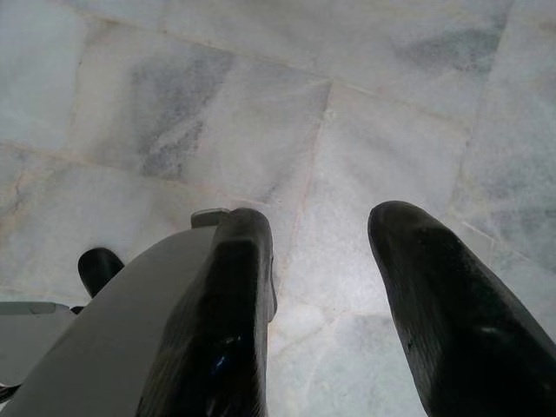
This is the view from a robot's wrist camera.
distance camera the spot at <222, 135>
24.3 inches
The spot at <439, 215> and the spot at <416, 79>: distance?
9.9 inches
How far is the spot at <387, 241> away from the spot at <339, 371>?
24.6 inches
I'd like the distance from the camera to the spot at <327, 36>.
24.7 inches
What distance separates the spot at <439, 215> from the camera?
25.5 inches
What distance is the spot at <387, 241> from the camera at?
3.4 inches
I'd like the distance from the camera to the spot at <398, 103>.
25.2 inches
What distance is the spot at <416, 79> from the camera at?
25.3 inches
